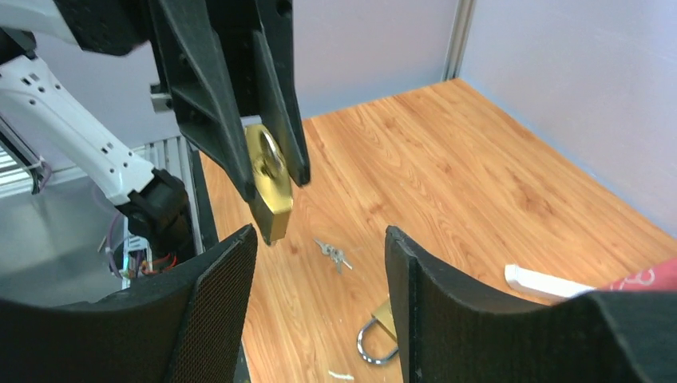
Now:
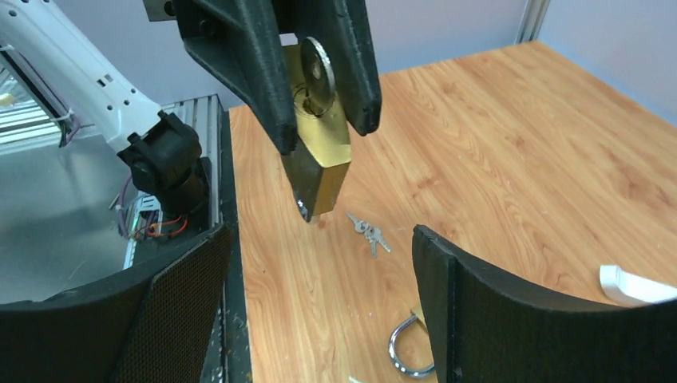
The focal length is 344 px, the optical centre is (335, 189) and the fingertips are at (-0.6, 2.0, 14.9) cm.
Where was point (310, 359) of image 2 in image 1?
[297, 361]
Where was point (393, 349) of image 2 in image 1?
[361, 346]
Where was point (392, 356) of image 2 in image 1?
[360, 351]
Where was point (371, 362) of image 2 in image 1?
[345, 358]
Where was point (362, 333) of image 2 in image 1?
[335, 337]
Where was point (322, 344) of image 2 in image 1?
[304, 348]
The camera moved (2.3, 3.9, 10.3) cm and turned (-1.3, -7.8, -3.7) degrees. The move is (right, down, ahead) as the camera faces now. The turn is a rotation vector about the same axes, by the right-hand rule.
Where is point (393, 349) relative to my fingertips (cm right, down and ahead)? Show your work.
In image 1: (361, 346)
Lens distortion: small
With the camera's turn undone = (361, 346) rotated by (1.3, 7.8, 3.7) degrees = (398, 342)
Parallax in y = 342 - 349 = -7 px, too small to triangulate
Depth by eye ≈ 35.4 cm
Right of the camera ≈ 6.1 cm
Down from the camera ≈ 16.6 cm
Offset = (right, down, depth) - fingertips = (6.1, 16.6, 35.4) - (-0.6, 2.0, 14.9) = (6.7, 14.6, 20.5) cm
Would closing now pinch that exact spot? no
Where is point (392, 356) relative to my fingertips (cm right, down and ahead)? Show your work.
In image 1: (360, 351)
Lens distortion: small
With the camera's turn undone = (360, 351) rotated by (1.3, 7.8, 3.7) degrees = (397, 347)
Parallax in y = 347 - 356 = -9 px, too small to triangulate
Depth by eye ≈ 35.1 cm
Right of the camera ≈ 5.9 cm
Down from the camera ≈ 17.2 cm
Offset = (right, down, depth) - fingertips = (5.9, 17.2, 35.1) - (-0.6, 2.0, 14.9) = (6.5, 15.2, 20.2) cm
Would closing now pinch that exact spot? no
